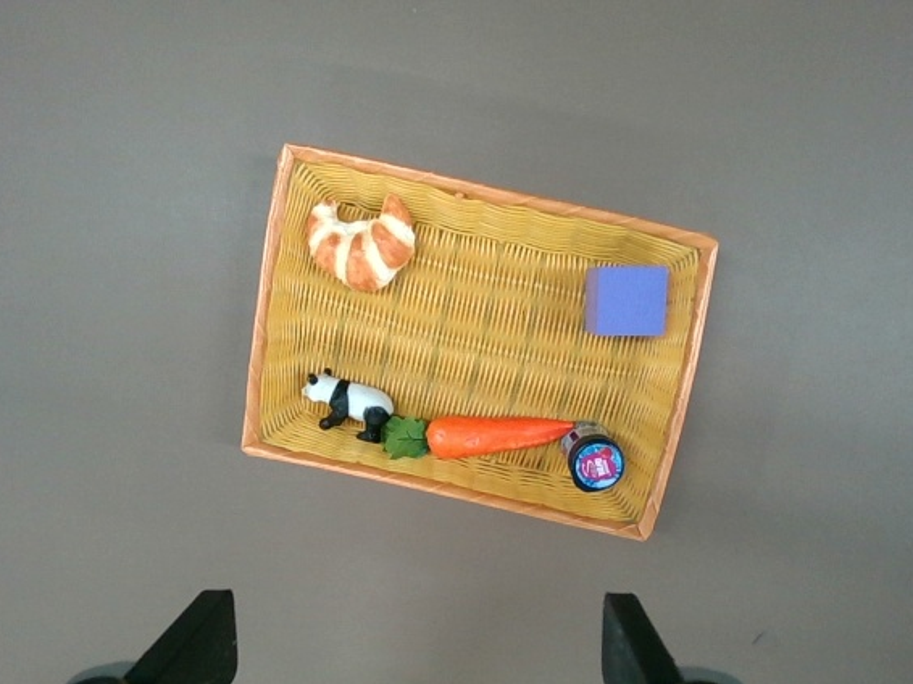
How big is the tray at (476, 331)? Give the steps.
Real span ≈ 40.1 cm
Opposite edges: (258, 295), (688, 390)
Apparent span = √((688 - 258)² + (390 - 295)²) = 440 px
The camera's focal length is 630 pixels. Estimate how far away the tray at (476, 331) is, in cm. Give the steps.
Depth = focal length · real span / apparent span = 630 · 40.1 / 440 = 57.4 cm
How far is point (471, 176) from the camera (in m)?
0.61
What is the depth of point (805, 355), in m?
0.62
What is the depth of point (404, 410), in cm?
63.9
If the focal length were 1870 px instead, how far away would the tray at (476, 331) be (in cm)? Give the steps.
Depth = focal length · real span / apparent span = 1870 · 40.1 / 440 = 170.4 cm
